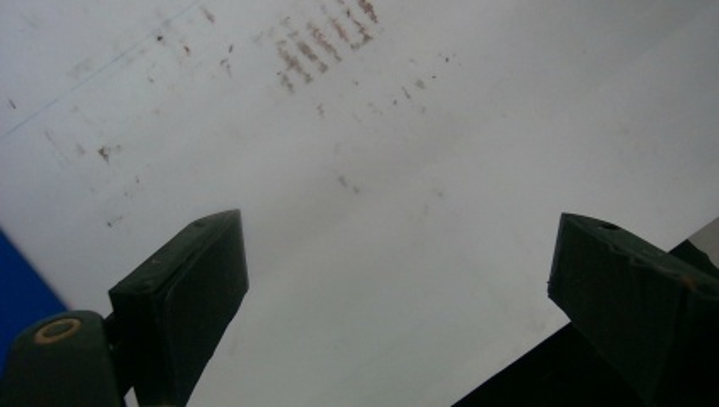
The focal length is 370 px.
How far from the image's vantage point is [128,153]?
0.724ft

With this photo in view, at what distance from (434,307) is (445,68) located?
0.499ft

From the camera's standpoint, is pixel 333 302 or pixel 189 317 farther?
pixel 333 302

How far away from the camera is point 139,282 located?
6.4 centimetres

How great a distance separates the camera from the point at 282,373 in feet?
0.78

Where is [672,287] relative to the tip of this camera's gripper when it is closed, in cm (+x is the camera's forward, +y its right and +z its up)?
(-5.2, 4.3, -0.7)

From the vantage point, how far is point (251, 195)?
8.95 inches

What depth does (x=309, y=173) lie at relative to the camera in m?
0.23

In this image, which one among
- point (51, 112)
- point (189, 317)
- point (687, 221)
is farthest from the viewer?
point (687, 221)

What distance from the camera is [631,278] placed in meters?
0.07

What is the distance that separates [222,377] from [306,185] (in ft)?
0.44

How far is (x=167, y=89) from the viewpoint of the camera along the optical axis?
0.22 meters

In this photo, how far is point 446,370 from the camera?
0.24m

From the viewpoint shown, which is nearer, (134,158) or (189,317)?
(189,317)

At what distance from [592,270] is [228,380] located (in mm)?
228

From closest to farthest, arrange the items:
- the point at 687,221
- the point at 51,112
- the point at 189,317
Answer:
the point at 189,317, the point at 51,112, the point at 687,221

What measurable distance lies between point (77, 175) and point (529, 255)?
28.7cm

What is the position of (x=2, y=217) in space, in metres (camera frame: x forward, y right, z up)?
(0.219, -0.214, -0.008)

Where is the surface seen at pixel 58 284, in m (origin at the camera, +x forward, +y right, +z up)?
(0.223, -0.185, -0.049)

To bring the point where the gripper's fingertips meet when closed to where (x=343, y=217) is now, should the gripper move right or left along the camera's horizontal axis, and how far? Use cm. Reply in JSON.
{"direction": "left", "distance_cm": 2.0}

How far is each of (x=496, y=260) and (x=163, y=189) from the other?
214 mm

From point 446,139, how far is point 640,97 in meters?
0.13

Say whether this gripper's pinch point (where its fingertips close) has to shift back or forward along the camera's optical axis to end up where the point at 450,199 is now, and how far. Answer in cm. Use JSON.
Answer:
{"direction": "forward", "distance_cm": 12.2}

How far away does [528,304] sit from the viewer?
0.797ft

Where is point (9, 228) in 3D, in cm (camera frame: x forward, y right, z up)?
(21.9, -21.0, -1.4)

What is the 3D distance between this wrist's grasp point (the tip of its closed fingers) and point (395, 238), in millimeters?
123

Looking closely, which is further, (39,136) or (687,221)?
(687,221)
